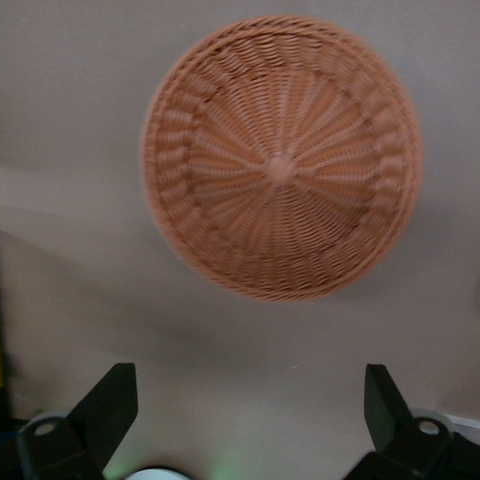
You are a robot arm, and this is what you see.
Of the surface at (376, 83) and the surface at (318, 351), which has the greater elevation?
The surface at (376, 83)
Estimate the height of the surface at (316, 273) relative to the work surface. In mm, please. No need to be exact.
35 millimeters
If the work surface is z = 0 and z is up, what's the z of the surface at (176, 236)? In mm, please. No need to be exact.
52 millimeters
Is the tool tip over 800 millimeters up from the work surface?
Nope
